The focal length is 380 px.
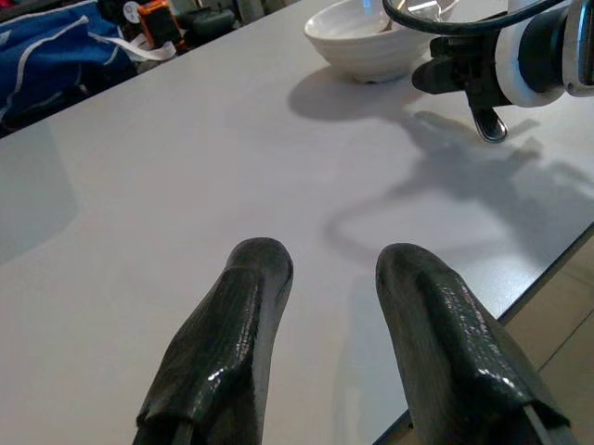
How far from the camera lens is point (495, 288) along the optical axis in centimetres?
20.0

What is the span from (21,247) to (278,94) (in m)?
0.304

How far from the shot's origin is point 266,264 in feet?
0.268

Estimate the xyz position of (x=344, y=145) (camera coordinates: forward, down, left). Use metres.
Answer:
(0.332, -0.068, -0.039)

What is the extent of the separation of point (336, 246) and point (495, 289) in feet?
0.312

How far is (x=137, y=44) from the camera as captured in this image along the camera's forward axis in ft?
2.498

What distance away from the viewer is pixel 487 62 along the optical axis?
24.1 centimetres

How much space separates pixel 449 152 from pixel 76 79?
0.684 metres

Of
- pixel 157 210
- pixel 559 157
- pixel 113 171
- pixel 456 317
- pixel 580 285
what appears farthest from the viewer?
pixel 113 171

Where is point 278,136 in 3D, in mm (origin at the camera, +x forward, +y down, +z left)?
(371, -84, 21)

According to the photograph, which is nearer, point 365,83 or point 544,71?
point 544,71

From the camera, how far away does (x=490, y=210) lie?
239mm

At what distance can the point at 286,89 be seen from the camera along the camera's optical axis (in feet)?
1.478

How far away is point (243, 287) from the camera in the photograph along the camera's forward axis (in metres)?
0.070

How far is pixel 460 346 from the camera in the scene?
5.9 cm

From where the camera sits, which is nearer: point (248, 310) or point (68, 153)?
point (248, 310)

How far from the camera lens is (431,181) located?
0.891ft

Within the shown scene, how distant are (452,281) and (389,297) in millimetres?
23

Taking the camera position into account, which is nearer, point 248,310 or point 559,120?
point 248,310

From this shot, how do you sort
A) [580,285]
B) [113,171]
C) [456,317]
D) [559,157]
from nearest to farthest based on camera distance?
[456,317] → [580,285] → [559,157] → [113,171]

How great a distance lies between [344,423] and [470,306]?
12.8 cm

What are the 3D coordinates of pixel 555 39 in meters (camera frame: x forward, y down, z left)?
(0.207, -0.101, -0.141)

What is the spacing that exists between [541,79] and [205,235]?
243mm
